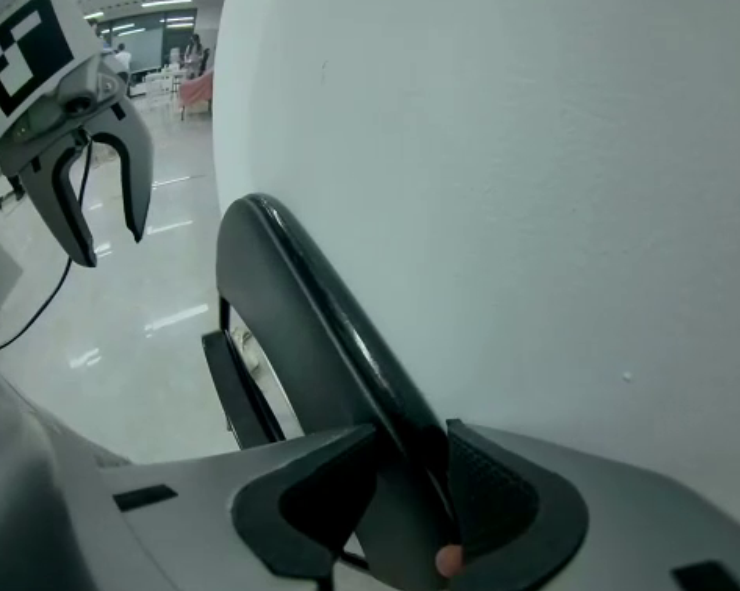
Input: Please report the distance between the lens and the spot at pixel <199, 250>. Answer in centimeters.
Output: Approximately 134.4 centimeters.
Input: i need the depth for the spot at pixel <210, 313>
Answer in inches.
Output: 43.7 inches, roughly.
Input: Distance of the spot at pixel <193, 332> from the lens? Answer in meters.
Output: 1.024 meters or so.
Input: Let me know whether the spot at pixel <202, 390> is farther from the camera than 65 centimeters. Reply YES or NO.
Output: YES
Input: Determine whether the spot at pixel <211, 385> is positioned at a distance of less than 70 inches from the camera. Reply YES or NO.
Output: YES
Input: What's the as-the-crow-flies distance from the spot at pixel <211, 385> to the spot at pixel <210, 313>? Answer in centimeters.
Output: That's roughly 37.9 centimeters.
